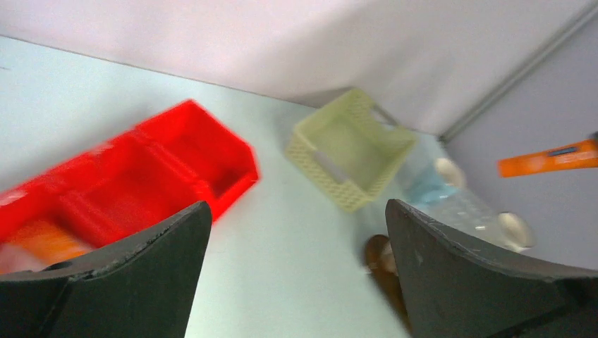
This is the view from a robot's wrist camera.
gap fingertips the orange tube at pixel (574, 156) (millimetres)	443
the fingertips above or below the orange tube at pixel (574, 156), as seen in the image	below
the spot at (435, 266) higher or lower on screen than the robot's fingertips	lower
